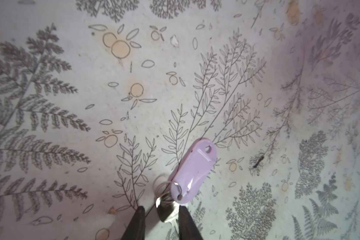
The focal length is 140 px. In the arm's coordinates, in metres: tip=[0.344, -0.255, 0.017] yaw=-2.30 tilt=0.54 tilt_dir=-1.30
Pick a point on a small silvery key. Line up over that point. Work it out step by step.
Small silvery key: at (165, 212)
Spot straight below the gripper: (158, 208)
Gap right in the picture ≈ 0.005 m
Gap up in the picture ≈ -0.003 m
Picture right, in the arm's axes = (cos(yaw), sin(yaw)) = (cos(-2.30), sin(-2.30)) = (-0.666, -0.746)
Picture up, in the arm's axes = (-sin(yaw), cos(yaw)) = (0.746, -0.666)
Move = gap right × picture right + gap up × picture up = 0.005 × (-0.666, -0.746) + (-0.003) × (0.746, -0.666) = (-0.006, -0.002) m
Goal = tip + move = (0.344, -0.255) + (-0.006, -0.002) = (0.338, -0.257) m
Length of the move = √((-0.006)² + (-0.002)²) = 0.006 m
Already lined up (within 0.02 m)? 0.006 < 0.02, so yes
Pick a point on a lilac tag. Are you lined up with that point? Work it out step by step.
Lilac tag: at (194, 170)
Spot straight below the gripper: (158, 208)
Gap right in the picture ≈ 0.029 m
Gap up in the picture ≈ 0.023 m
Picture right, in the arm's axes = (cos(yaw), sin(yaw)) = (cos(-2.30), sin(-2.30)) = (-0.666, -0.746)
Picture up, in the arm's axes = (-sin(yaw), cos(yaw)) = (0.746, -0.666)
Move = gap right × picture right + gap up × picture up = 0.029 × (-0.666, -0.746) + 0.023 × (0.746, -0.666) = (-0.002, -0.037) m
Goal = tip + move = (0.344, -0.255) + (-0.002, -0.037) = (0.342, -0.292) m
Length of the move = √((-0.002)² + (-0.037)²) = 0.037 m
Lined up (within 0.02 m)? 0.037 ≥ 0.02, so no
